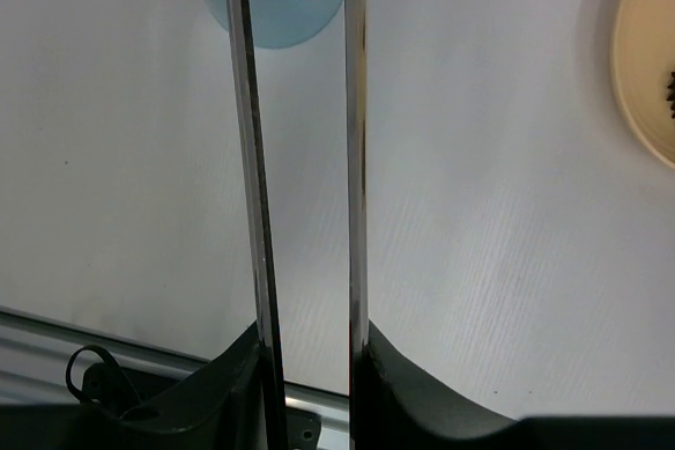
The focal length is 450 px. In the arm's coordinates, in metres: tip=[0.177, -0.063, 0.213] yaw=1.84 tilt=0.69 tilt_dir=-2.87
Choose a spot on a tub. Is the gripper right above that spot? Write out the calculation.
Tub: pixel (282, 21)
Going straight down, the gripper lands at: (317, 247)
Gap right in the picture ≈ -0.019 m
Gap up in the picture ≈ 0.144 m
Picture right, in the arm's axes = (cos(yaw), sin(yaw)) = (cos(1.84), sin(1.84)) = (-0.266, 0.964)
Picture up, in the arm's axes = (-sin(yaw), cos(yaw)) = (-0.964, -0.266)
Move = gap right × picture right + gap up × picture up = -0.019 × (-0.266, 0.964) + 0.144 × (-0.964, -0.266) = (-0.134, -0.057) m
Target = tip + move = (0.177, -0.063) + (-0.134, -0.057) = (0.043, -0.120) m
Length of the move = √((-0.134)² + (-0.057)²) = 0.146 m
Lined up (within 0.02 m)? 0.146 ≥ 0.02, so no
